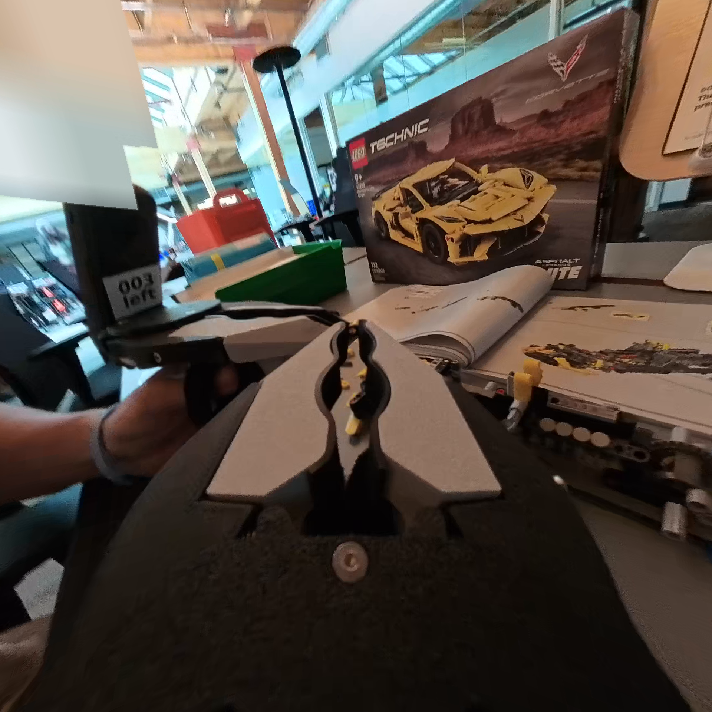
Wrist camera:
the spot at [385, 244] distance to camera: 57.5 centimeters
the green bin at [293, 277] distance to camera: 56.4 centimeters
the spot at [333, 492] distance to camera: 21.6 centimeters
the spot at [431, 328] distance to camera: 33.8 centimeters
the spot at [446, 19] distance to camera: 372.3 centimeters
the spot at [203, 73] distance to camera: 466.8 centimeters
sensor-to-spot at [287, 469] distance: 6.9 centimeters
